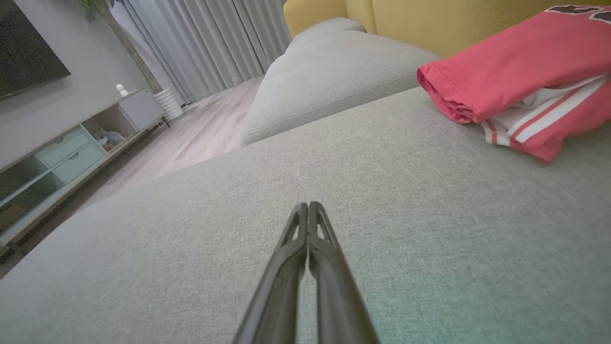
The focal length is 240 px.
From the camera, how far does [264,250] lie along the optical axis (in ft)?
0.63

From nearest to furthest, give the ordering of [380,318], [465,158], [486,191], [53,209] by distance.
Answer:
[380,318], [486,191], [465,158], [53,209]

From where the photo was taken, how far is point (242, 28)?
10.107 feet

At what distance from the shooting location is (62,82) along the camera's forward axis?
203.5cm

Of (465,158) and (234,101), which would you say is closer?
(465,158)

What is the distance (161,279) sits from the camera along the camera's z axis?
21.1 cm

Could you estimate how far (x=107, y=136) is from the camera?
220.1 cm

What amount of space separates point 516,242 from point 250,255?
0.18m

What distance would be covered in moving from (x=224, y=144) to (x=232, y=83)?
7.649ft

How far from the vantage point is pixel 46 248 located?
389mm

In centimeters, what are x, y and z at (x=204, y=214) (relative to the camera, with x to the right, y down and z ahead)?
(-11.4, 2.6, 26.3)

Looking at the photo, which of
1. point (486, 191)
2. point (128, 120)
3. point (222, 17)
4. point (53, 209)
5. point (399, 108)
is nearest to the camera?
point (486, 191)

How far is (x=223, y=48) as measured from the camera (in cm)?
321.6

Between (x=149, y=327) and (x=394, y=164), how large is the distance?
0.799 feet

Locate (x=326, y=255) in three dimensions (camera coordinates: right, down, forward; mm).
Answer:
(6, 20, 73)

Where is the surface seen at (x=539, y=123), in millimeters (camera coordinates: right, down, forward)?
(168, -49, 162)

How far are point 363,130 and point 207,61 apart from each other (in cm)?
381.3

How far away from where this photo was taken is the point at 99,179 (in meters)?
2.11

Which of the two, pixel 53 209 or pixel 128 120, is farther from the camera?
pixel 128 120

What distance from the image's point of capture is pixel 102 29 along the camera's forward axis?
256.1 centimetres

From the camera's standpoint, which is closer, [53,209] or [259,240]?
[259,240]

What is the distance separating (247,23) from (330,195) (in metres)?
3.67

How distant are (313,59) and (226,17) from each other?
300.5 cm
